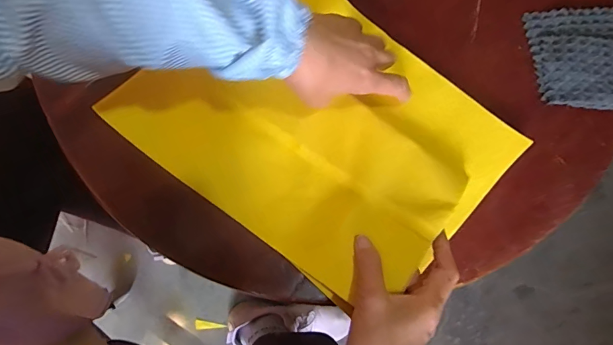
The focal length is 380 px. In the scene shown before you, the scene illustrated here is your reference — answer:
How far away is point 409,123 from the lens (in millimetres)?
406

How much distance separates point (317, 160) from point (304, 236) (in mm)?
80

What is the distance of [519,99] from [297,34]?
31.5 cm

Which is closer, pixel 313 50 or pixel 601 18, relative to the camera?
pixel 313 50

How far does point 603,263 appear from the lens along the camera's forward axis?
940 millimetres

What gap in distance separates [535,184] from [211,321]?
2.342 ft

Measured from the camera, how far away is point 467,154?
1.343 feet

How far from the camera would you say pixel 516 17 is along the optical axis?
476 millimetres

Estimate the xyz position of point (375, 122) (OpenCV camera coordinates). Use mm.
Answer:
(73, -53, 406)

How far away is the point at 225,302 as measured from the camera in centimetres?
88.3

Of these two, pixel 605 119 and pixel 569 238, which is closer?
pixel 605 119

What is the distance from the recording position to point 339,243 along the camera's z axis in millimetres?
377

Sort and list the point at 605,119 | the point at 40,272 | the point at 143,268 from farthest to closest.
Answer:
the point at 143,268, the point at 605,119, the point at 40,272

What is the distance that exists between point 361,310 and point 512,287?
778mm

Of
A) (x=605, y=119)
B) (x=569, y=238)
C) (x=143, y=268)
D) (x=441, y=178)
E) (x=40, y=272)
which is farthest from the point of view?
(x=569, y=238)

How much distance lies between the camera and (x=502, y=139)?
0.42 metres

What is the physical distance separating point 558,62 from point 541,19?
59 millimetres

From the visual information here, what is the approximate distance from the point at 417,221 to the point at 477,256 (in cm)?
9.6

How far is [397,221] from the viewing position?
0.38 m

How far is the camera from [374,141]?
40.1 cm

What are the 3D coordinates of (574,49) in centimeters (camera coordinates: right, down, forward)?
(31.3, -14.4, 45.8)

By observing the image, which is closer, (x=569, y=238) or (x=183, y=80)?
(x=183, y=80)

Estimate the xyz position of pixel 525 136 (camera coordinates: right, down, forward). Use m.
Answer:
(0.238, -0.040, 0.428)
